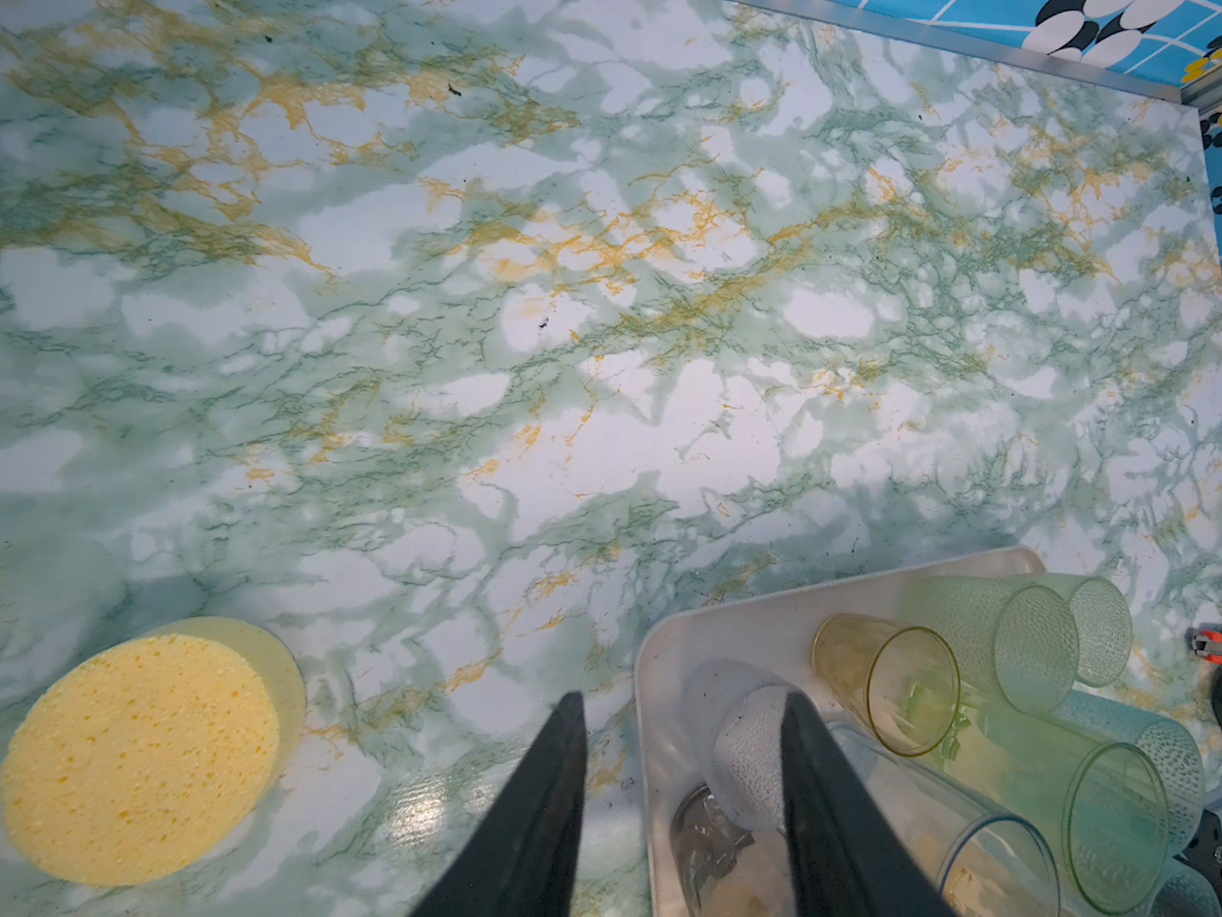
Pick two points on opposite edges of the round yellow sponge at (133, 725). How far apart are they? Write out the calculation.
True span ≈ 9.9 cm
Endpoints: (83, 663), (223, 837)
Span in the image = √((223 - 83)² + (837 - 663)²) = 223 px
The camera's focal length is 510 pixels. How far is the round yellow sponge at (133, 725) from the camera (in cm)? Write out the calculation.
Distance from the camera = focal length · true span / span in the image = 510 · 9.9 / 223 = 22.6 cm
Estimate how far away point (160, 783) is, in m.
0.240
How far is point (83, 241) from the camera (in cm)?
27.5
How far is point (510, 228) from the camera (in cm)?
34.7
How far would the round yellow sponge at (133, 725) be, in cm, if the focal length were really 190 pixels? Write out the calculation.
Distance from the camera = focal length · true span / span in the image = 190 · 9.9 / 223 = 8.4 cm
